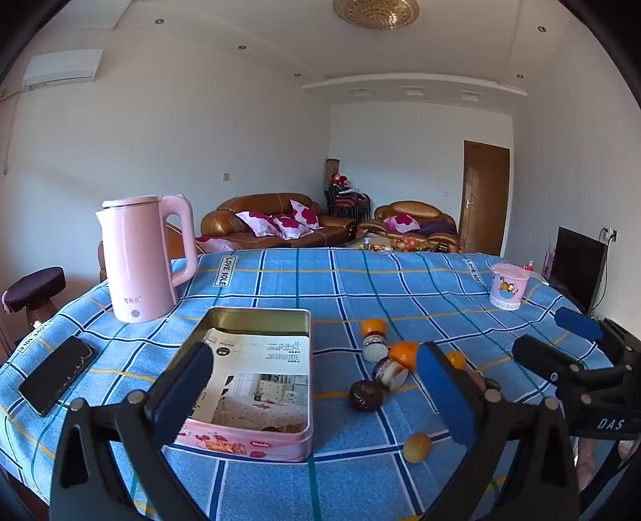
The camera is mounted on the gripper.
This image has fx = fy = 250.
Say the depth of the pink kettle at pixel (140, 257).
33.6 cm
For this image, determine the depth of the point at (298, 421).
21.0 cm
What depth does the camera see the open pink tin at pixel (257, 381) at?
26.0 cm
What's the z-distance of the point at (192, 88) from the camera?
183.5 cm
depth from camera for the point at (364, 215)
417.1 cm
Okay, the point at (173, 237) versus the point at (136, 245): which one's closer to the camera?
the point at (136, 245)
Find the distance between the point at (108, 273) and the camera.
31.9 cm
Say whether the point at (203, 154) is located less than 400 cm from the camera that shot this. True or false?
true
